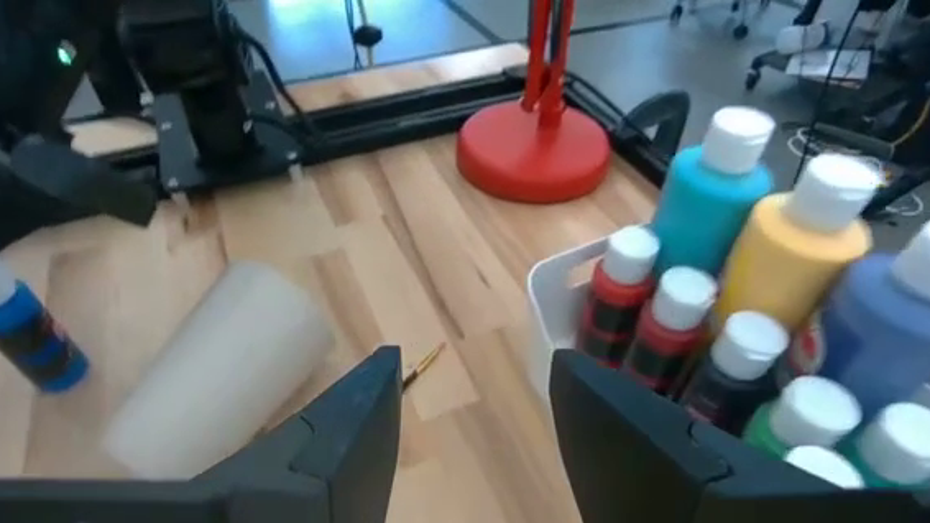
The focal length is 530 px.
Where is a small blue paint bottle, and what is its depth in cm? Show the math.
Location: (5, 313)
Opposite edges: (0, 349), (43, 306)
Size in pixels = √((43 − 0)² + (349 − 306)²) = 61 px
Real size ≈ 3.4 cm
Distance from the camera = focal length × real size / size in pixels = 530 × 3.4 / 61 = 29.5 cm
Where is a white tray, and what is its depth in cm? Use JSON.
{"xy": [557, 298], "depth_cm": 33.3}
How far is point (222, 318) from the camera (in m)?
0.287
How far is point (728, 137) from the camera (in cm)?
25.2
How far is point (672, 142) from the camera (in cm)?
55.8
